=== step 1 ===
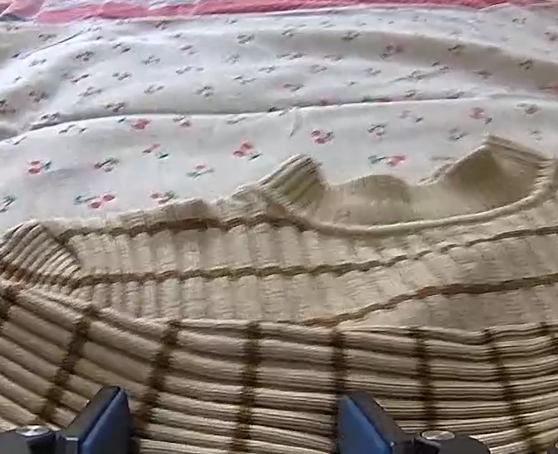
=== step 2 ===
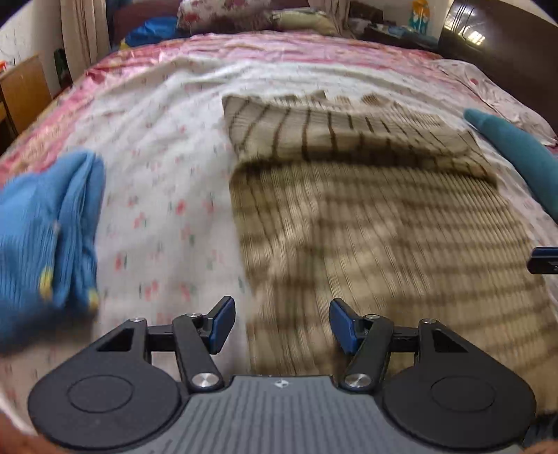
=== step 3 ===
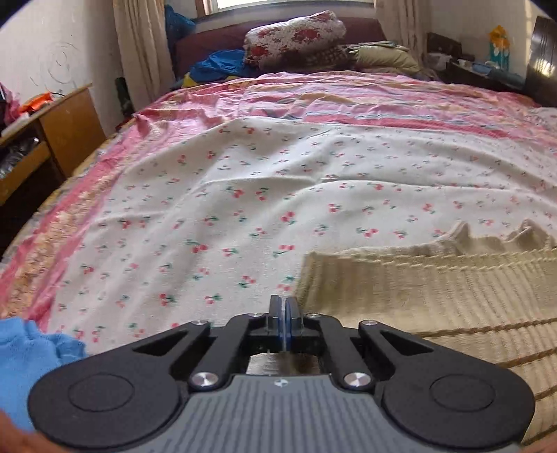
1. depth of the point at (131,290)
0.206 m
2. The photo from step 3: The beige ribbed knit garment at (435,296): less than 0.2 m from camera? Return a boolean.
True
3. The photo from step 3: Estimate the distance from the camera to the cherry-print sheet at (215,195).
0.264 m
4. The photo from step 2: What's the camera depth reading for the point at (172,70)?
0.434 m
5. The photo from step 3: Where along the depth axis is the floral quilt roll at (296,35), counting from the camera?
1.098 m
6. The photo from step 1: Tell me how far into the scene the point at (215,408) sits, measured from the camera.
0.158 m
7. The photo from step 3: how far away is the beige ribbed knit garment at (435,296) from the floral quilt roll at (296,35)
1.506 m
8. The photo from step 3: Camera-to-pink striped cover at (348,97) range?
0.552 m
